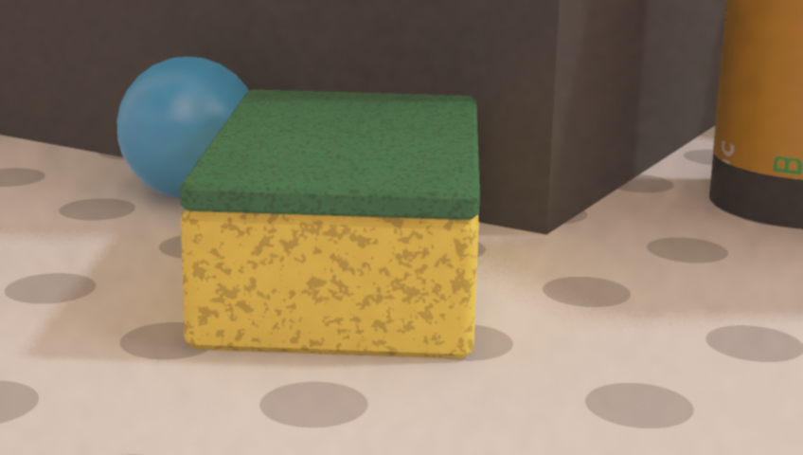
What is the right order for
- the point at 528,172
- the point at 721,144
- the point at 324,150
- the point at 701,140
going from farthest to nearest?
the point at 701,140
the point at 721,144
the point at 528,172
the point at 324,150

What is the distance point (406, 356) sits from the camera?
31.0cm

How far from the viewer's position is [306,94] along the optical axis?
1.272ft

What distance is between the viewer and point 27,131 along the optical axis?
487 millimetres

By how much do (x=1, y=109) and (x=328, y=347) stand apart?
0.232m

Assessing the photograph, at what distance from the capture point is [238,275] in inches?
11.95

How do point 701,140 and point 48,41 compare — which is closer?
point 48,41

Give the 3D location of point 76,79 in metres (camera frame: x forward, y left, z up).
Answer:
(0.469, 0.110, 0.050)

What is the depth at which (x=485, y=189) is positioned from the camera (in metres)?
0.402

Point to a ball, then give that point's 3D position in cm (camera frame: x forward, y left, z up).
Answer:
(174, 118), at (39.8, 6.5, 3.1)

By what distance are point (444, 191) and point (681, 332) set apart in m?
0.072

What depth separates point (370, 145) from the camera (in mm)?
334

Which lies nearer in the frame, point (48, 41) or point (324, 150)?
point (324, 150)

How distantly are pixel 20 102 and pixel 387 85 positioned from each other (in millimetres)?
150

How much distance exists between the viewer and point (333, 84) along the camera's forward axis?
0.419m

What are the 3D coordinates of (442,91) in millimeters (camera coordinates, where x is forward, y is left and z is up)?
(401, -12, 39)

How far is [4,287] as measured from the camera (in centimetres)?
34.7
